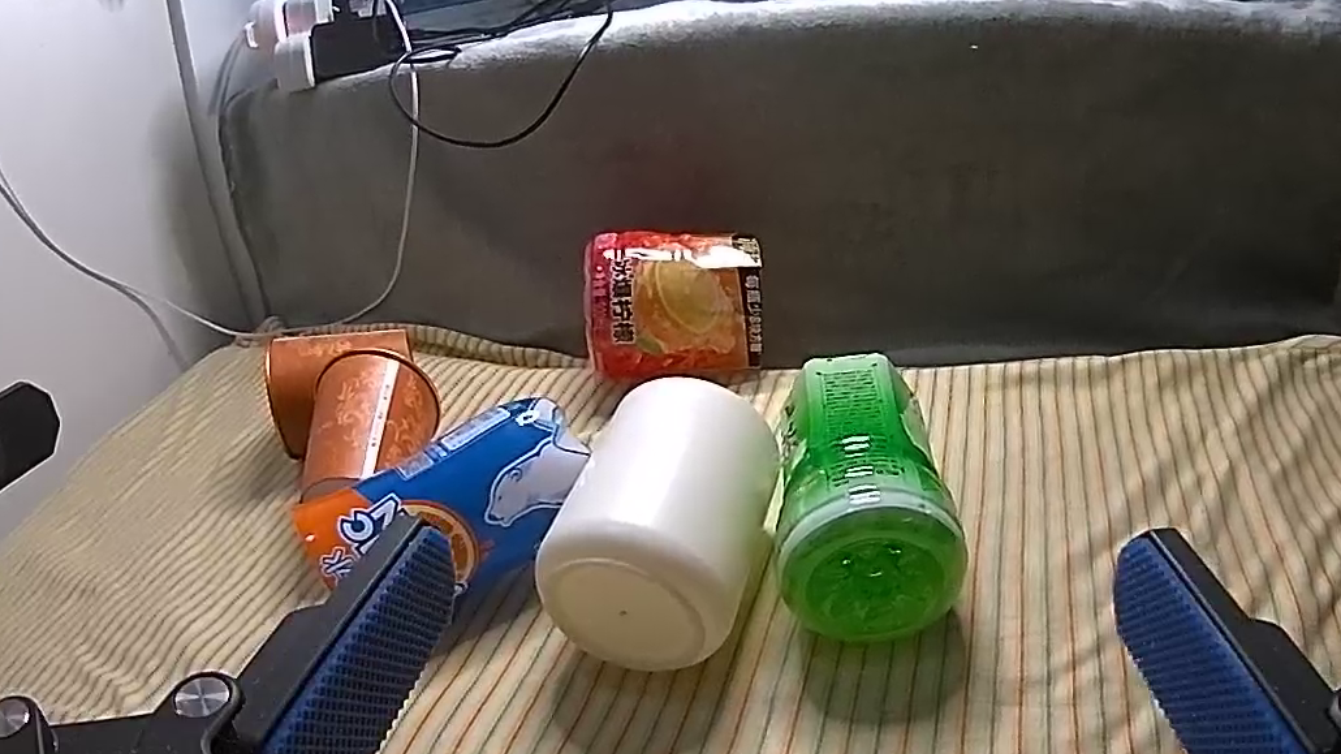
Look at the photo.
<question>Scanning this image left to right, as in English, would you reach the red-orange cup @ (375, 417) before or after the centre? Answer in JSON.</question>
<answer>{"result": "before"}</answer>
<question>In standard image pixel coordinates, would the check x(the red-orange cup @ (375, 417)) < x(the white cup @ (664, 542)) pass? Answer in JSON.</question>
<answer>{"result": "yes"}</answer>
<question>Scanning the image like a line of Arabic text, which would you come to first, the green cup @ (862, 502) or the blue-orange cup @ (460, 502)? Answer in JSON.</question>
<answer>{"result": "the green cup"}</answer>
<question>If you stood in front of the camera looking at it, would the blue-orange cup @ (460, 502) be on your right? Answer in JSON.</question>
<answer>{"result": "yes"}</answer>
